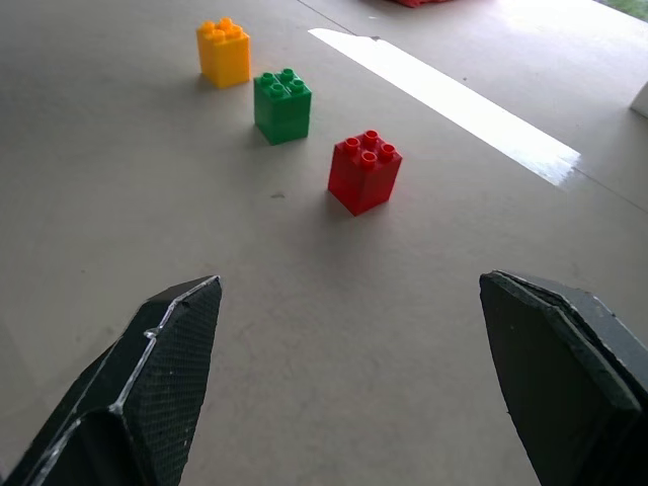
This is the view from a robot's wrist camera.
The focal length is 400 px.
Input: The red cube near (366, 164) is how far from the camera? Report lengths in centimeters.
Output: 22.9
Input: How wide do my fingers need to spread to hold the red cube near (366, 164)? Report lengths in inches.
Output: 1.8
